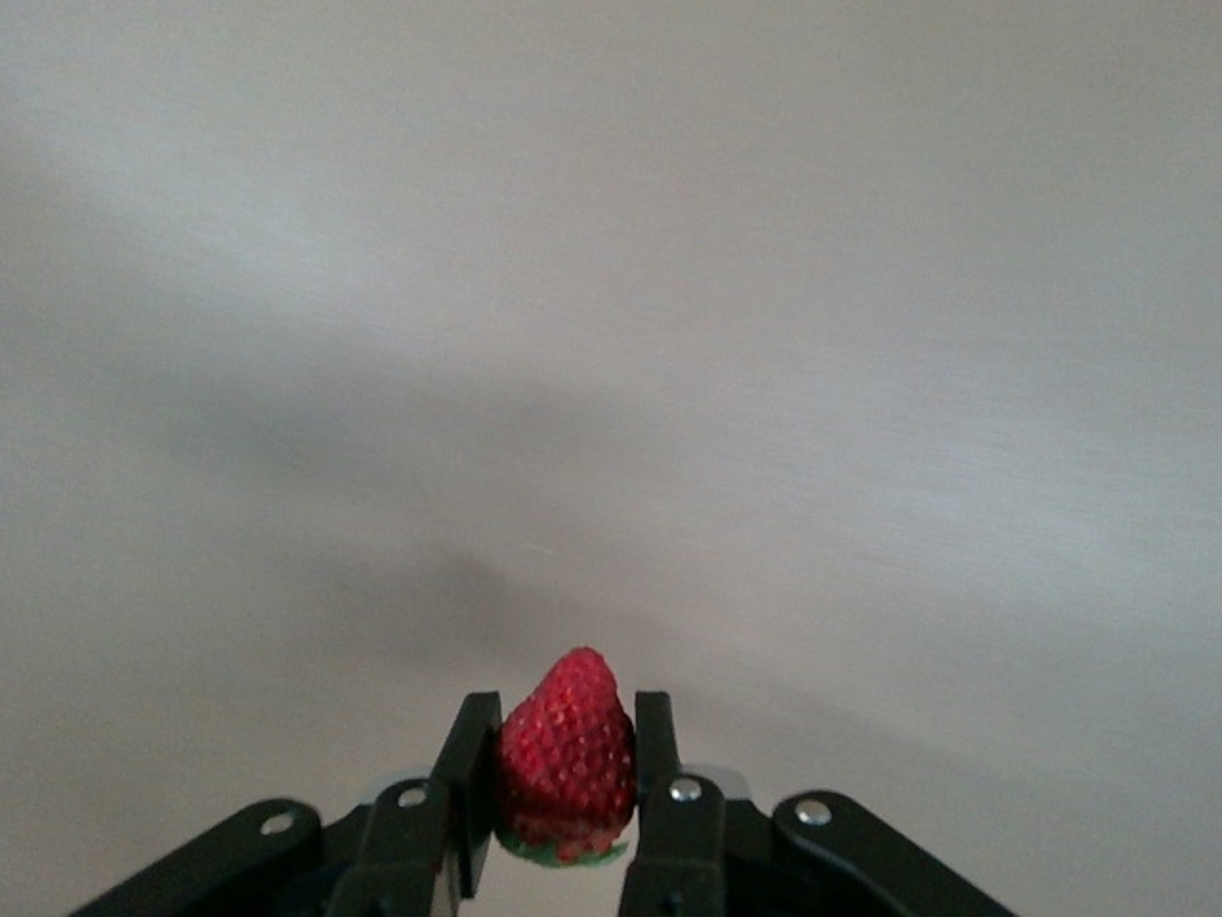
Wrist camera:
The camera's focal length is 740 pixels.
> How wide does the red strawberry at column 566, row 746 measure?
25mm
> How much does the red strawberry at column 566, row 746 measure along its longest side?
38mm
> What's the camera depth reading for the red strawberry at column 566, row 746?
135mm
